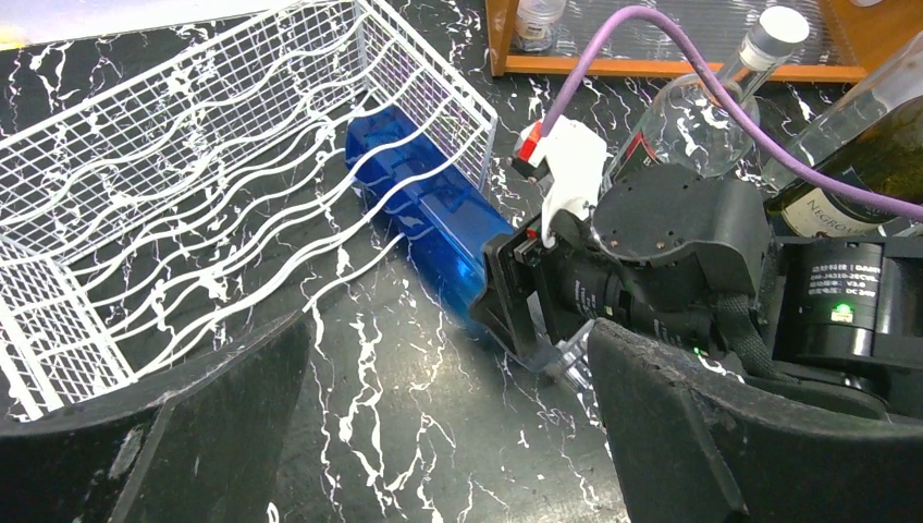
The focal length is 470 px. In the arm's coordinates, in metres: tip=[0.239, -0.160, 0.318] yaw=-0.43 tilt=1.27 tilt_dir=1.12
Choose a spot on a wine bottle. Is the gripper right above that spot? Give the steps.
Wine bottle: at (876, 163)
Going straight down, the gripper lands at: (421, 411)
Gap right in the image ≈ 0.353 m
Gap up in the image ≈ 0.177 m
Image right, in the arm's axes = (cos(yaw), sin(yaw)) = (cos(-0.43), sin(-0.43)) = (0.909, -0.417)
Image up, in the arm's axes = (-sin(yaw), cos(yaw)) = (0.417, 0.909)
Move = gap right × image right + gap up × image up = 0.353 × (0.909, -0.417) + 0.177 × (0.417, 0.909) = (0.395, 0.014) m
New position = tip + move = (0.239, -0.160) + (0.395, 0.014) = (0.634, -0.146) m
Length of the move = √(0.395² + 0.014²) = 0.395 m
Lined up (within 0.02 m)? 0.395 ≥ 0.02, so no
